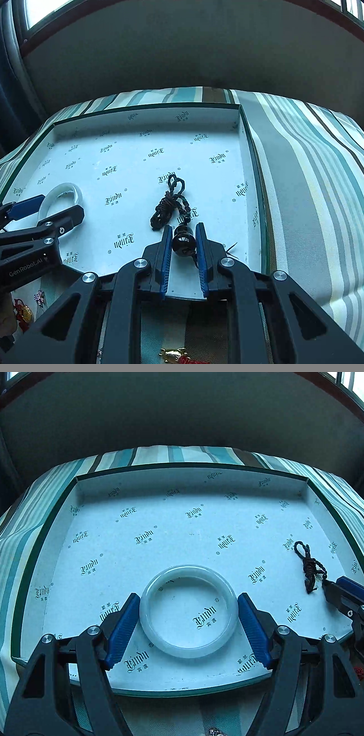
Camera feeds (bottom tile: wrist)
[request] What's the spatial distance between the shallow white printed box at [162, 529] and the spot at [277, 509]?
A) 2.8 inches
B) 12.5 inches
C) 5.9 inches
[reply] C
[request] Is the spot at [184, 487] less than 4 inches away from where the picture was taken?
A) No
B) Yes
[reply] A
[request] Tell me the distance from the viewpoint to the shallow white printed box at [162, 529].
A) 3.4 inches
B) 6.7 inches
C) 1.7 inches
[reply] B
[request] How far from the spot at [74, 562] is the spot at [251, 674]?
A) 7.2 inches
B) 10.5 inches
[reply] A
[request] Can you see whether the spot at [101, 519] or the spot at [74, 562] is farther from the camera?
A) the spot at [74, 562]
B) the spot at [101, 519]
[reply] B
